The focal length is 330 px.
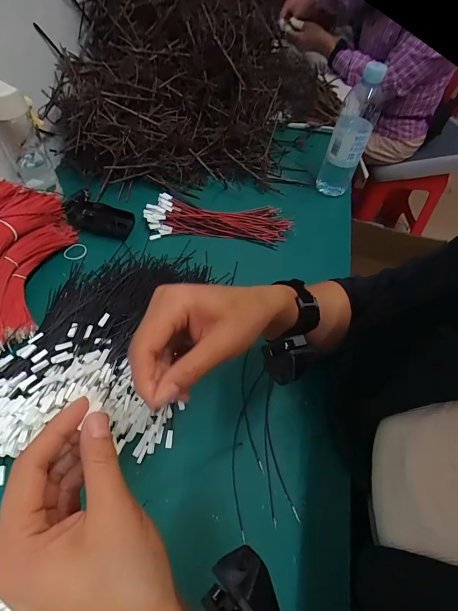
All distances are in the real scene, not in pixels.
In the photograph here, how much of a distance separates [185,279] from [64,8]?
0.56 m

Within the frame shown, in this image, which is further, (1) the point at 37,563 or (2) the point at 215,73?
(2) the point at 215,73

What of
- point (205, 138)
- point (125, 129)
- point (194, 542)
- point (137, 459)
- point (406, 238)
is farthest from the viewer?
point (406, 238)

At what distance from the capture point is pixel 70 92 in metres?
0.61

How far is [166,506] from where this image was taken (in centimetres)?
35.5

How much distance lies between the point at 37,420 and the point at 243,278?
1.200 ft

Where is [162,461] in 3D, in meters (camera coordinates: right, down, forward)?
(-0.075, 0.177, 0.380)

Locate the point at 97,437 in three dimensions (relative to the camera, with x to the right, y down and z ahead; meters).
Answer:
(-0.077, 0.076, 0.195)

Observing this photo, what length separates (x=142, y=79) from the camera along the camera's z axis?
63.8cm

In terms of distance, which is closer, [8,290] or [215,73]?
[8,290]

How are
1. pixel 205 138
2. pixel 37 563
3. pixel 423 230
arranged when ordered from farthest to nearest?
pixel 423 230
pixel 205 138
pixel 37 563

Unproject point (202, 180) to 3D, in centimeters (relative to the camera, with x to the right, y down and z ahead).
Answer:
(-5.4, -26.0, 69.9)

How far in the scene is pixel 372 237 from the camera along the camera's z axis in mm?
1300

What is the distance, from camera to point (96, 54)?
0.66m

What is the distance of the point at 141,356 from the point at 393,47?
1291mm

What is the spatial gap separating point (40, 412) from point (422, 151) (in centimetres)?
156.1

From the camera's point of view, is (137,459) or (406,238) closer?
(137,459)

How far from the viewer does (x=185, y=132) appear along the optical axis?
681mm

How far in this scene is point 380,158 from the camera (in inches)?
51.32

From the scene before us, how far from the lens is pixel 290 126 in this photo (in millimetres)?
864

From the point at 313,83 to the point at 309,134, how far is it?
0.570 feet

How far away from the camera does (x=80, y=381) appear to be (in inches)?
14.99

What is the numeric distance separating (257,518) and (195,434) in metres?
0.11
